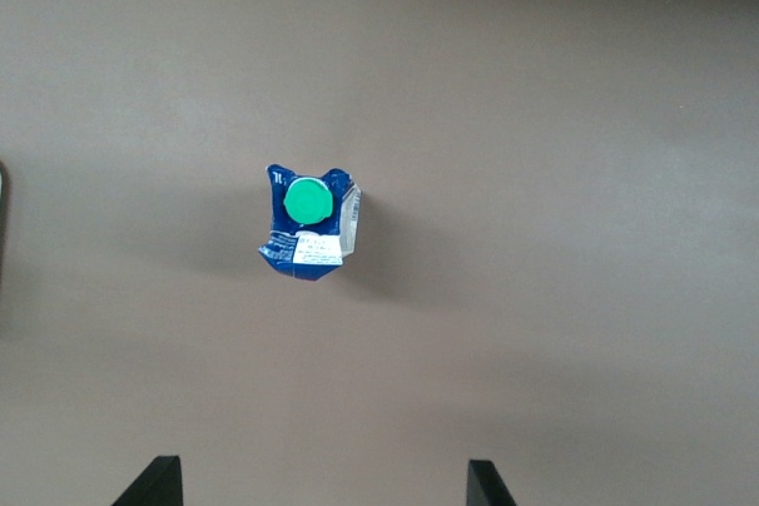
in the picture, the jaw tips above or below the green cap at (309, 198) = below
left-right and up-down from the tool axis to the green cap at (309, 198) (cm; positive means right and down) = [-2, -11]
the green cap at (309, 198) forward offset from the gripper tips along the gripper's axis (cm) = 19
